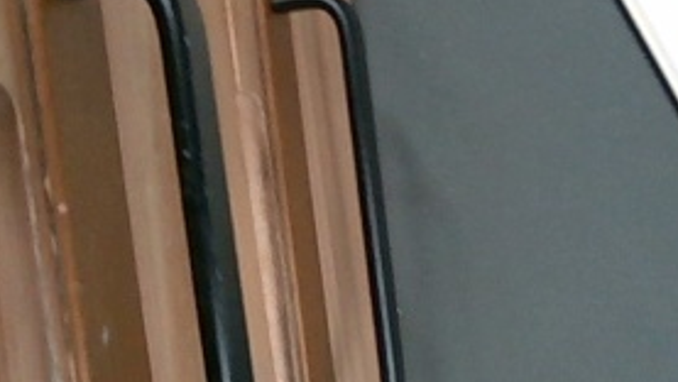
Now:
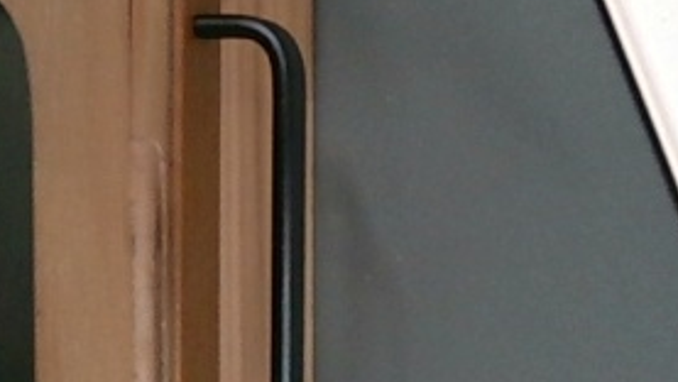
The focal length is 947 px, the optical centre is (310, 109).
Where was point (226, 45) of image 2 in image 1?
[294, 18]
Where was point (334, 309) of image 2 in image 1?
[400, 239]
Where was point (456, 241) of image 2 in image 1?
[496, 166]
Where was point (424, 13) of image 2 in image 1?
out of view
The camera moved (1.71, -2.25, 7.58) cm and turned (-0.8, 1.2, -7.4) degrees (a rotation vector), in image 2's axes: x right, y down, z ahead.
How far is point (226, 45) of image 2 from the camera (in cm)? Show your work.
Match in image 1: (294, 18)
Lens distortion: small
Corrected for the turn = (294, 18) rotated by (0.8, -1.2, 7.4) degrees = (287, 2)
Disparity in x = 287 - 226 = 61 px
Pixels from centre = 287 - 310 = -23 px
Depth = (focal length * move right - pixels from centre * move ahead) / disparity = (947 * 1.71 - (-23) * 7.58) / 61 = (1619.37 - (-174.34)) / 61 = 1793.71 / 61 = 29.4 cm
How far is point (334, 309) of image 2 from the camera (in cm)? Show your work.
Match in image 1: (400, 239)
Lens distortion: small
Corrected for the turn = (400, 239) rotated by (0.8, -1.2, 7.4) degrees = (363, 235)
Disparity in y = 235 - 309 = -74 px
Pixels from centre = 235 - 109 = 126 px
Depth = (focal length * move down - pixels from centre * move ahead) / disparity = (947 * (-2.25) - 126 * 7.58) / (-74) = (-2130.75 - 955.08) / (-74) = -3085.83 / (-74) = 41.7 cm
